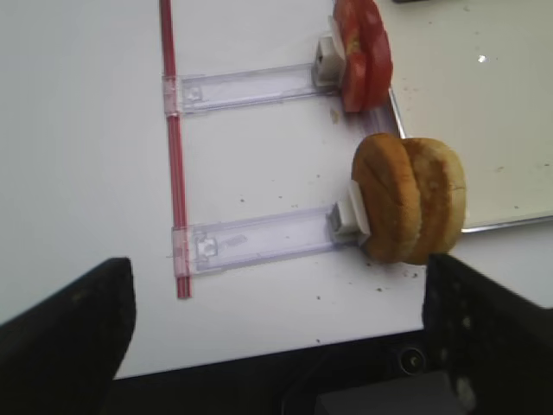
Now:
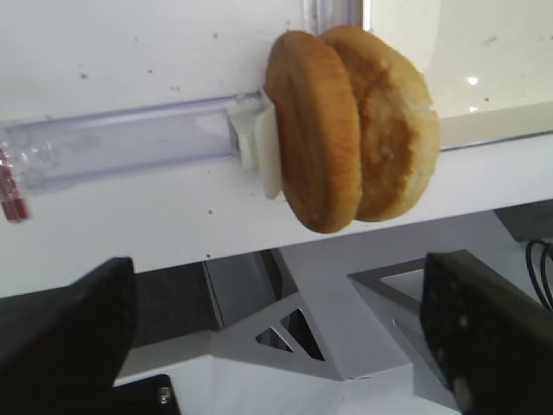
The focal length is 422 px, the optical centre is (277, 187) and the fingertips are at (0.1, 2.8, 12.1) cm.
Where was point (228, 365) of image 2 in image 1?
out of view
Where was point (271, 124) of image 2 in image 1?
[358, 188]
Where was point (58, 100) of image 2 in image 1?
[226, 213]
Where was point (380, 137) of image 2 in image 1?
[427, 178]
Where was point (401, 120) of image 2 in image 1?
[435, 160]
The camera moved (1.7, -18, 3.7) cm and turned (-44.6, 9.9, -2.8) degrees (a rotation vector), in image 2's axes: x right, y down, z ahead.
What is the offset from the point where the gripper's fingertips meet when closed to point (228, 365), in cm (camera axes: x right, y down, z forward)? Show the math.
Match in image 1: out of view, so can't triangulate
Estimated depth ≈ 27.1 cm
Right of the camera = (x − centre x) × depth / focal length = (228 − 277) × 27.1 / 422 = -3.1 cm
Down from the camera = (y − centre y) × depth / focal length = (365 − 187) × 27.1 / 422 = 11.4 cm
Offset = (right, down, depth) − fingertips = (-3.1, 11.4, 27.1) − (0.1, 2.8, 12.1) = (-3.2, 8.6, 15.0) cm
Between the fingers? no
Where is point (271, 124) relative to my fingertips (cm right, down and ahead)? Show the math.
Match in image 1: (358, 188)
Lens distortion: small
Corrected for the turn = (358, 188) rotated by (44.6, -9.9, 2.8) degrees = (307, -218)
Parallax in y = -218 − 124 = -342 px
Pixels from centre = -218 − 187 = -405 px
Depth = (focal length × move down − pixels from centre × move ahead) / parallax = (422 × (-18) − (-405) × 3.7) / (-342) = (-7596 − (-1498.5)) / (-342) = -6097.5 / (-342) = 17.8 cm
Right of the camera = (x − centre x) × depth / focal length = (271 − 277) × 17.8 / 422 = -0.3 cm
Down from the camera = (y − centre y) × depth / focal length = (124 − 187) × 17.8 / 422 = -2.7 cm
Offset = (right, down, depth) − fingertips = (-0.3, -2.7, 17.8) − (0.1, 2.8, 12.1) = (-0.4, -5.5, 5.7) cm
Between the fingers? no
